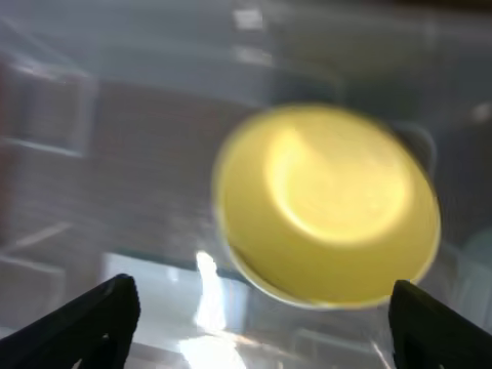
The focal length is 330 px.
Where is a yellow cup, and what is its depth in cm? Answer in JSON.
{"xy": [325, 198], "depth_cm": 18.9}
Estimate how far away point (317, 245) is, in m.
0.197
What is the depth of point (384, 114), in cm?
24.8
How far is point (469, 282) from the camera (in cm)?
24.5
